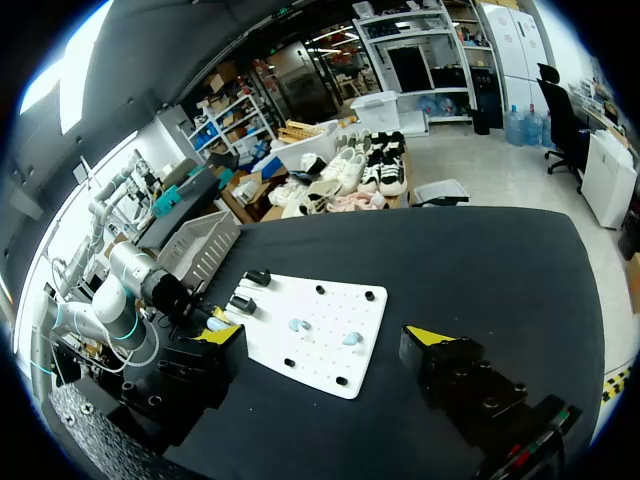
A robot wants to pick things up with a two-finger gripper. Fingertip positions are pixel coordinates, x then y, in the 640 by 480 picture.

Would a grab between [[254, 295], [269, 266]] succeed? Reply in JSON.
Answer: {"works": true}

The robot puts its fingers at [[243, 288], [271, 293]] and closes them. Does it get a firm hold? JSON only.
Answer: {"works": false, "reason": "misses"}

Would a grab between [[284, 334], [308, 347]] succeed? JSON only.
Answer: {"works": false, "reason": "slips"}

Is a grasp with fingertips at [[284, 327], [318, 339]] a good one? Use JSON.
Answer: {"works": true}

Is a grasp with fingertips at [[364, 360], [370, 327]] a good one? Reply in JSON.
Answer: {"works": false, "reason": "misses"}

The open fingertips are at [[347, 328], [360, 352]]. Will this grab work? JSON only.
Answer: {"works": true}

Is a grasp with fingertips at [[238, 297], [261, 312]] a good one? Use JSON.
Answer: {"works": true}

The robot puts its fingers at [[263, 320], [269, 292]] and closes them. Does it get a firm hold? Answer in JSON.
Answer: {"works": false, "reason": "slips"}

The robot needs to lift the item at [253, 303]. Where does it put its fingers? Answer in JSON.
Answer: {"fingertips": [[243, 321], [250, 295]]}

